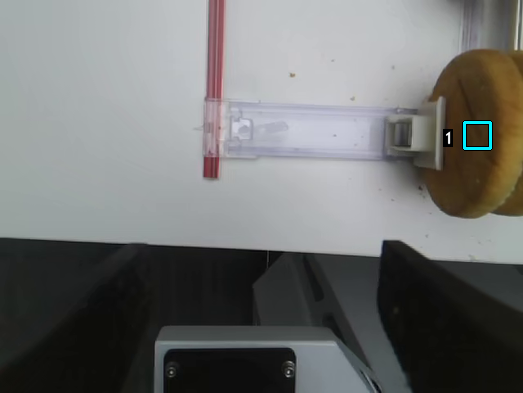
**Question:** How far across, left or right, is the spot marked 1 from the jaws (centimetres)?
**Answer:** right: 10.3

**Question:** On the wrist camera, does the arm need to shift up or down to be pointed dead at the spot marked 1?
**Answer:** up

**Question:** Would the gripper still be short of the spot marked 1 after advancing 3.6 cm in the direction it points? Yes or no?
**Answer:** Yes.

